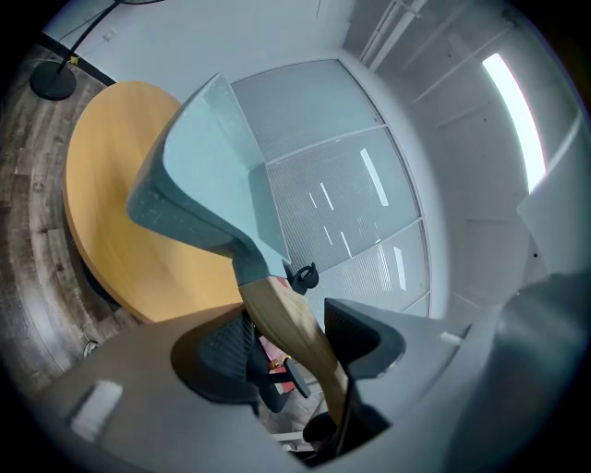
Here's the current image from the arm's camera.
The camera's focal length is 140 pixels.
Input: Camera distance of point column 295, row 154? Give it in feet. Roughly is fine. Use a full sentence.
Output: The distance between the camera and point column 295, row 154 comes out to 4 feet.
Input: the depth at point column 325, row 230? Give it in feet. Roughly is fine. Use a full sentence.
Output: The distance between the lens and point column 325, row 230 is 4 feet.
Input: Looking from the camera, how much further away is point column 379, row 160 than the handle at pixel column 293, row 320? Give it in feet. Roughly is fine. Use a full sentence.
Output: The depth gap between the handle at pixel column 293, row 320 and the farther point column 379, row 160 is 4 feet.
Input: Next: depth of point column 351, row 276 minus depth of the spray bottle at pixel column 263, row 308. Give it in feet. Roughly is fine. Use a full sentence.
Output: No spray bottle in view, so I can't say.
